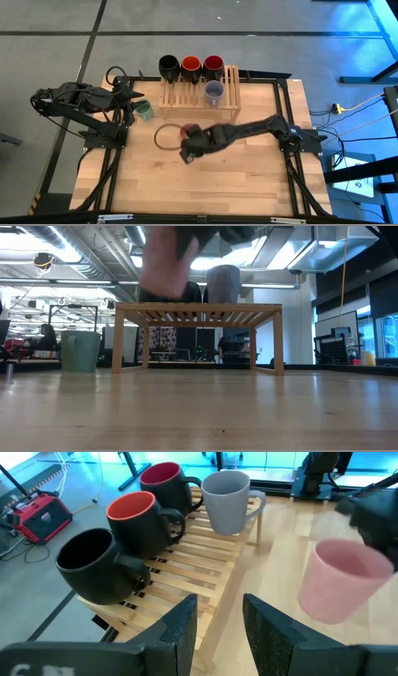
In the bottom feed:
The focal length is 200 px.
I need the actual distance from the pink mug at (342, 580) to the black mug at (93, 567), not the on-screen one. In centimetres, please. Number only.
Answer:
31
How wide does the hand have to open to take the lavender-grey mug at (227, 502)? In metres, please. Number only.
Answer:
0.12
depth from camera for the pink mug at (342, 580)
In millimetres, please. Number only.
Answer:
229
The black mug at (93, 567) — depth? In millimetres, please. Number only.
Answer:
268
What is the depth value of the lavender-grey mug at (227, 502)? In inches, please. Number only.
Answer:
14
